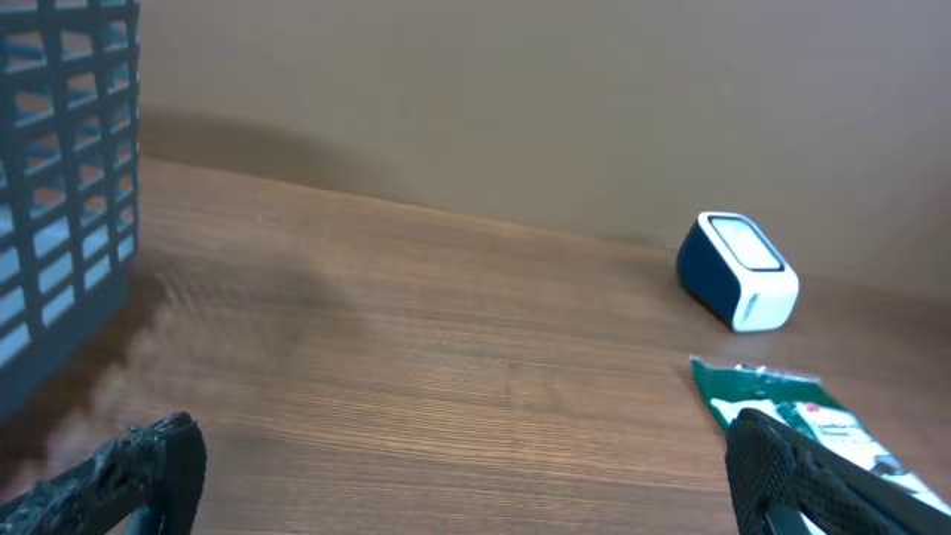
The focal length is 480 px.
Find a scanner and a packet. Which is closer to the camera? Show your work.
Scanner: at (739, 268), depth: about 49.8 cm
Packet: at (780, 401), depth: about 40.1 cm
Depths: 40.1 < 49.8
Closer to the camera: packet
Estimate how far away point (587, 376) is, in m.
0.397
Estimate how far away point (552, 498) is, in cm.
29.0
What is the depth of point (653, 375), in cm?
41.8
